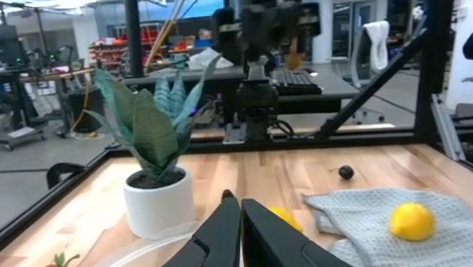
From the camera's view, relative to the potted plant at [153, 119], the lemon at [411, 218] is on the right.
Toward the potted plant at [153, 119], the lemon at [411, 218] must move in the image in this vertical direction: up.
